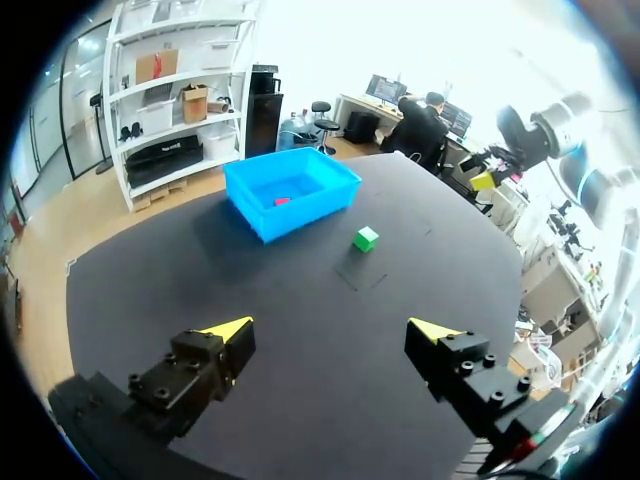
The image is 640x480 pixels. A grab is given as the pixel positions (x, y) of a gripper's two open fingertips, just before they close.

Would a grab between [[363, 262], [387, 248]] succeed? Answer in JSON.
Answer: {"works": false, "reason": "misses"}

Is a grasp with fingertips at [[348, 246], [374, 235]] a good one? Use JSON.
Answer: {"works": true}

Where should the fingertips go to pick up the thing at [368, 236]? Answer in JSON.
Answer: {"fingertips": [[355, 229], [380, 253]]}

